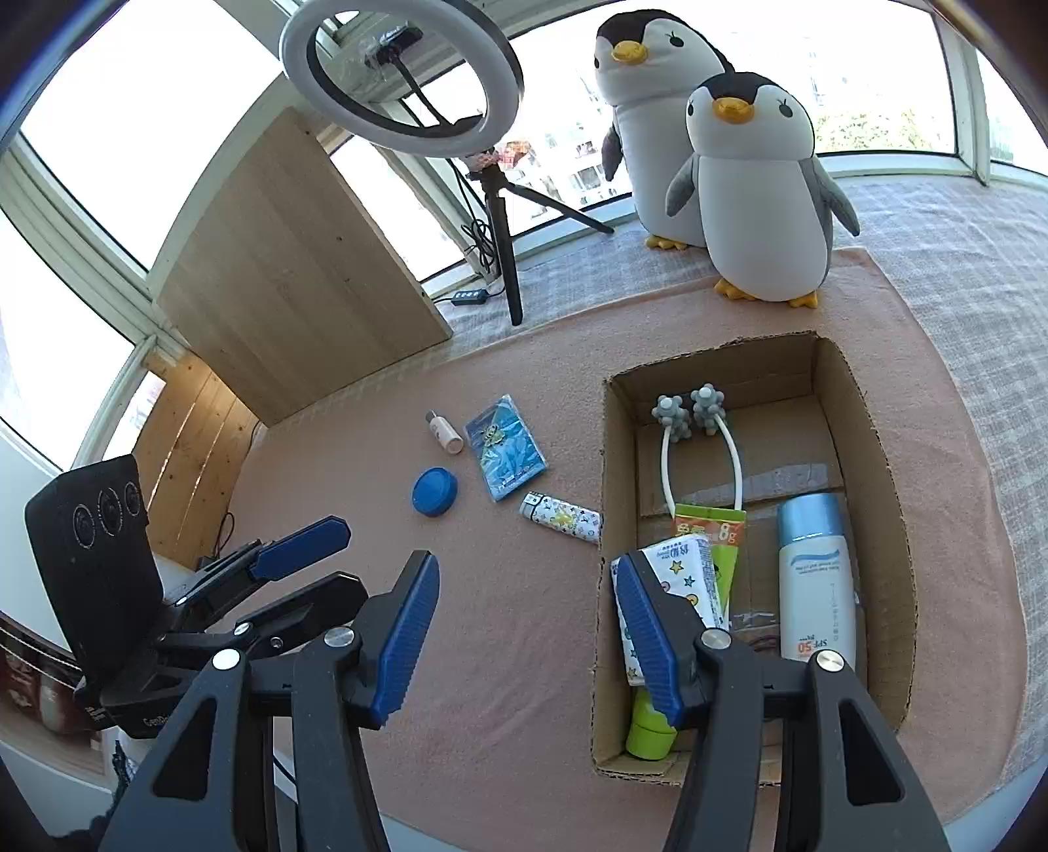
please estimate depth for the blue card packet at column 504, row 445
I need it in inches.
15.1in or so.
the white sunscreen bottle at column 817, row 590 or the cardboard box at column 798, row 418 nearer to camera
Going with the white sunscreen bottle.
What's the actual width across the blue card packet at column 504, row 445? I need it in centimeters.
My estimate is 5.6cm.
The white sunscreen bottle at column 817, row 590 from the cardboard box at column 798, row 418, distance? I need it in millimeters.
Looks like 134mm.
